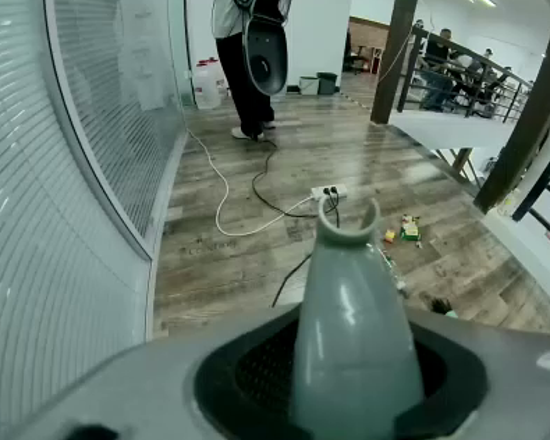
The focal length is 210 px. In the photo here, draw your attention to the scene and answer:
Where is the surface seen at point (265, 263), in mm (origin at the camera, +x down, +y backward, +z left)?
(191, -931, 45)

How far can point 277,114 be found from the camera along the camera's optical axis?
7.117ft

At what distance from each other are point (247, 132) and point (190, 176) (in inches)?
23.50

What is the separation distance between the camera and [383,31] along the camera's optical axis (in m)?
3.97

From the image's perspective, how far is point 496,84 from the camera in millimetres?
1950

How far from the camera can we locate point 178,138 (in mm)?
1660

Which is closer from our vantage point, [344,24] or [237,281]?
[237,281]

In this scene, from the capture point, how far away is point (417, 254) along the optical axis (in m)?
0.87

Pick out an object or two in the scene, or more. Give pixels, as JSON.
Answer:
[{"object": "grey dustpan handle", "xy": [350, 302]}]

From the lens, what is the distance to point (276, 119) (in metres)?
2.09

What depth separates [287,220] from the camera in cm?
109.3

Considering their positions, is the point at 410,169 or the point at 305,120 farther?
the point at 305,120

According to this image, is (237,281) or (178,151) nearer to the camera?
(237,281)

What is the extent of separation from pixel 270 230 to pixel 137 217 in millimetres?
631

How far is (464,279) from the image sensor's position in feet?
2.38

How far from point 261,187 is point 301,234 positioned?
439mm

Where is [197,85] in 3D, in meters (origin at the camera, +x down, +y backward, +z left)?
(-1.511, -2.193, 0.972)

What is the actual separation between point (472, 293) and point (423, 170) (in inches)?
41.27
